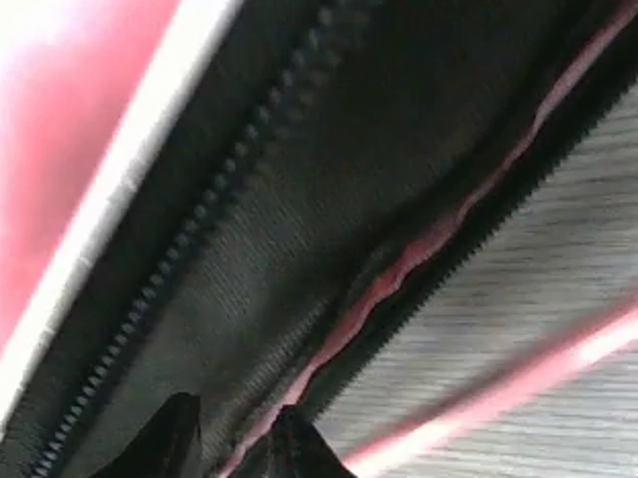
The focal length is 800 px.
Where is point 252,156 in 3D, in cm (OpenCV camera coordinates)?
(-0.9, -1.0, 10.3)

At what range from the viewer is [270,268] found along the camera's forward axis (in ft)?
0.419

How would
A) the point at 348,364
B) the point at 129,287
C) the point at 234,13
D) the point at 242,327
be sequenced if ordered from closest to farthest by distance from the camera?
1. the point at 234,13
2. the point at 129,287
3. the point at 242,327
4. the point at 348,364

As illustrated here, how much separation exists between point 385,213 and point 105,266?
0.163ft

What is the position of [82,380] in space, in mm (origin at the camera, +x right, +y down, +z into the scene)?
(-37, 22, 120)

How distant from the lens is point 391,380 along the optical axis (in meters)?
0.173

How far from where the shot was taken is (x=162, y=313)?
0.117 metres

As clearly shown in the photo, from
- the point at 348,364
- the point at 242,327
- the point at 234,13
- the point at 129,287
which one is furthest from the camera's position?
the point at 348,364

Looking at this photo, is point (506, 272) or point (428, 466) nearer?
point (506, 272)

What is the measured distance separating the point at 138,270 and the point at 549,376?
0.086 metres

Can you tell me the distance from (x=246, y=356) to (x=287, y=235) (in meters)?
0.034

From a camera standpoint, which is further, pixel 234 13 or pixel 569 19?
pixel 569 19

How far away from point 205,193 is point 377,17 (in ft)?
0.099

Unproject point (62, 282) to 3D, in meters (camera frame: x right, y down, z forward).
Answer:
(-0.035, 0.006, 0.107)

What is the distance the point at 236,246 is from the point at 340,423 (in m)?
0.084

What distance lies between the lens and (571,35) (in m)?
0.120

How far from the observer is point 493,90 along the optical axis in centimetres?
12.2

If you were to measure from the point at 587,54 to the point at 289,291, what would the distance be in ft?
0.191

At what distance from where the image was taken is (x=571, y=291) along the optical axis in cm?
14.5

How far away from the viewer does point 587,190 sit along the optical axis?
136mm

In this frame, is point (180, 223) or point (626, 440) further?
point (626, 440)

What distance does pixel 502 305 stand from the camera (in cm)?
15.3

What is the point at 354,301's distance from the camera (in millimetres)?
152
